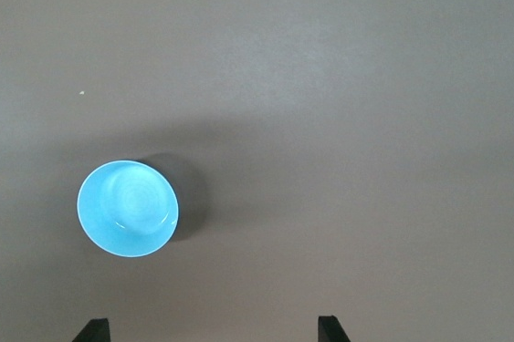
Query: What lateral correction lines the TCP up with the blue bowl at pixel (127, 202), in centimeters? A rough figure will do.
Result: Estimate: 13 cm left.
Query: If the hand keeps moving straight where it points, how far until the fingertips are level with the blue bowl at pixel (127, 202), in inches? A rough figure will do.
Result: Roughly 12 in.
